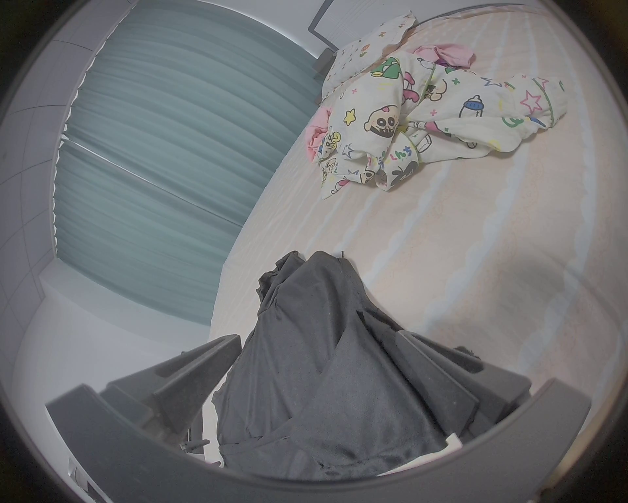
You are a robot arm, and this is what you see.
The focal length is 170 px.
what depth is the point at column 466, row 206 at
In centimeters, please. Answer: 12.1
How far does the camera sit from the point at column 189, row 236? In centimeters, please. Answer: 148.4
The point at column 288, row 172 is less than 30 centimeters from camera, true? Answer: Nope
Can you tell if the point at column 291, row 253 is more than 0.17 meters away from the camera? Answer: Yep
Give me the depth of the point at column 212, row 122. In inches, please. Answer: 41.0
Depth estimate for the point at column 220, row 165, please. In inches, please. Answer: 49.3
